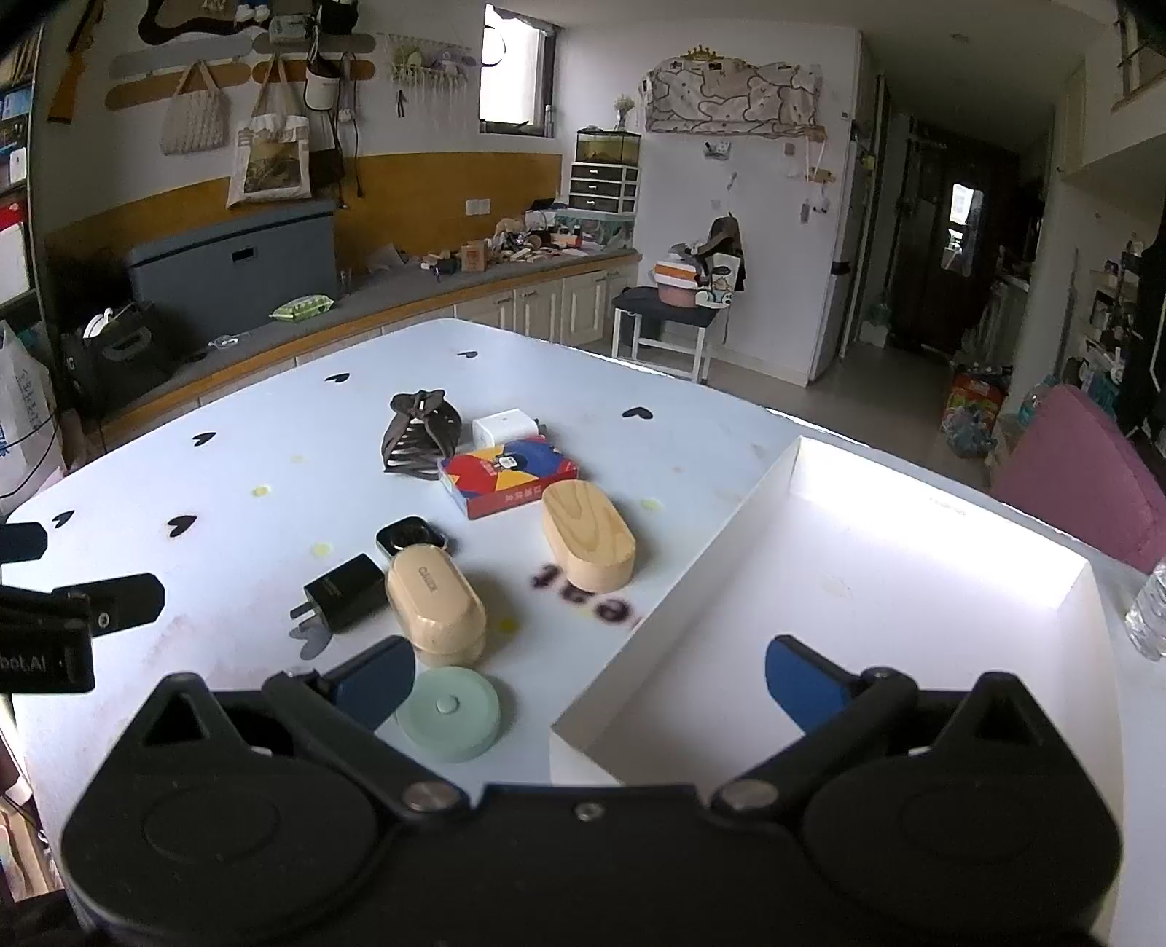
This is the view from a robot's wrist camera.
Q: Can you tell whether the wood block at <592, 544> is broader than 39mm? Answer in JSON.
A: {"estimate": true}
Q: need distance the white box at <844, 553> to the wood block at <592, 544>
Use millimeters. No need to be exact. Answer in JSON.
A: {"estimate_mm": 186}
